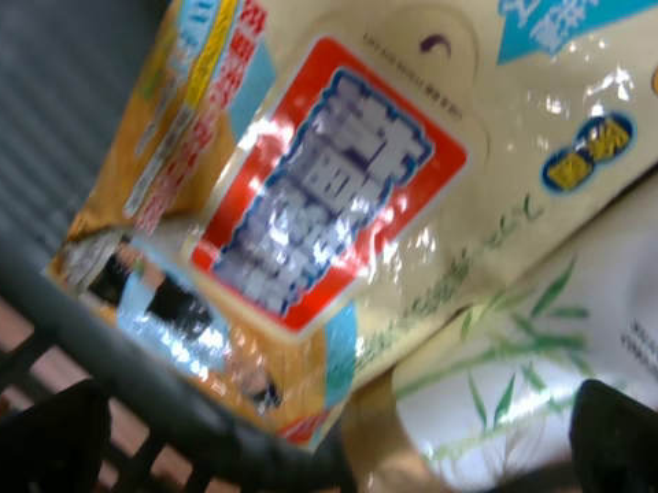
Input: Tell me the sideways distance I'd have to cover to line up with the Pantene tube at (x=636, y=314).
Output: 8.0 cm to the right
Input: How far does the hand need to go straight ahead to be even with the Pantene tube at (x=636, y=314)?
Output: 2.4 cm
